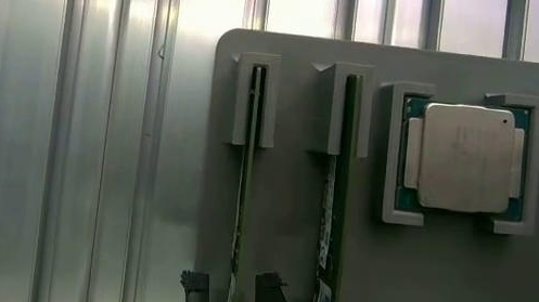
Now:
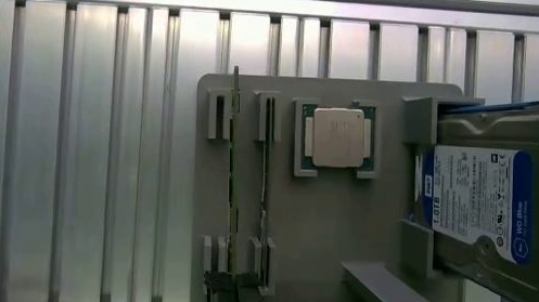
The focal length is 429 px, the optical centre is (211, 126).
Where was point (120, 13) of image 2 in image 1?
out of view
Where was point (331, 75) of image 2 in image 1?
[443, 49]
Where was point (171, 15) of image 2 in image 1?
out of view
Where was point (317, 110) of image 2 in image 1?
[431, 107]
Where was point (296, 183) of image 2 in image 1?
[380, 233]
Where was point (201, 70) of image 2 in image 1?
[219, 25]
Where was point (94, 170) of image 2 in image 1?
[21, 191]
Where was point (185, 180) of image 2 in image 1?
[182, 217]
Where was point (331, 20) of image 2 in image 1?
out of view
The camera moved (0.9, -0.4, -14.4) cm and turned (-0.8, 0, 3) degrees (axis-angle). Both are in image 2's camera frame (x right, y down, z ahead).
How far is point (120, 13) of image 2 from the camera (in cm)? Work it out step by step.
In image 1: out of view, so can't triangulate
Depth ≈ 33.6 cm
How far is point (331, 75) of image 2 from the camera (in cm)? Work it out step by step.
In image 1: (443, 49)
Lens distortion: small
With the camera's turn undone = (443, 49) rotated by (0.8, 0, -3) degrees = (439, 31)
Shift in x = 439 - 331 = 108 px
Pixels from centre = 439 - 211 = 228 px
Depth = (focal length * move right - pixels from centre * move ahead) / shift = (429 * 0.9 - 228 * (-14.4)) / 108 = (386.1 - (-3283.2)) / 108 = 3669.3 / 108 = 34.0 cm
